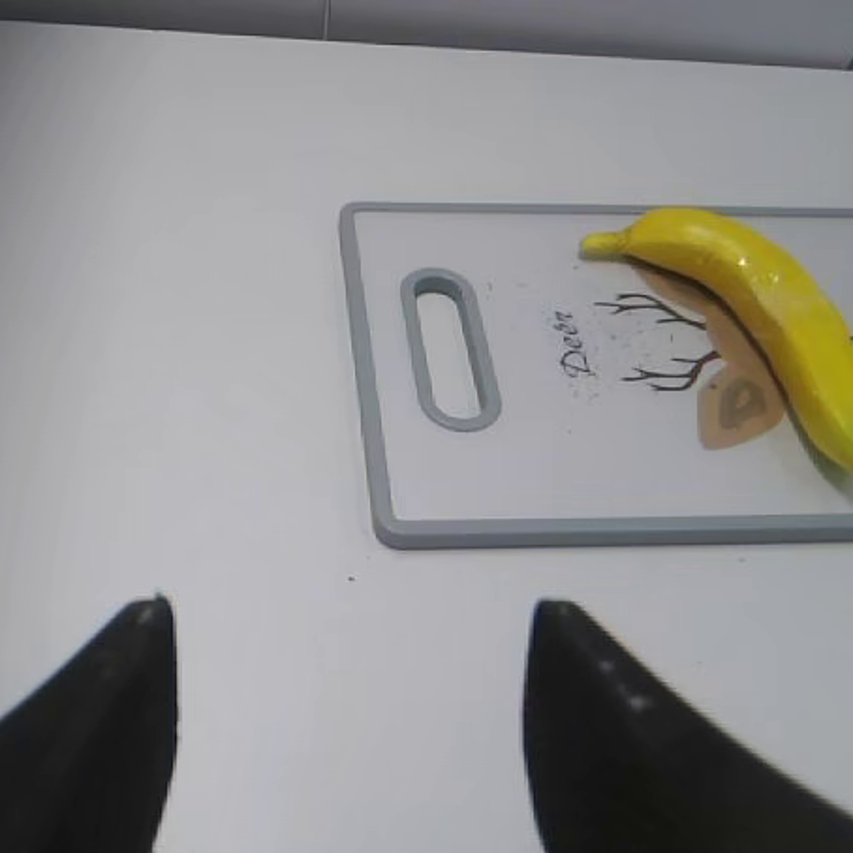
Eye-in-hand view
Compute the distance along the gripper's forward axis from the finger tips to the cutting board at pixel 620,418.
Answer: Along the tool axis, the cutting board at pixel 620,418 sits beyond the tool tip by 31.7 cm.
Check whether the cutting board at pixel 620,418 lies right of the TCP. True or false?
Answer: true
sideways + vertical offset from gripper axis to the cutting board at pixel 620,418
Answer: The in-plane displacement from the gripper axis to the cutting board at pixel 620,418 amounts to 13.3 cm right and 8.1 cm down.
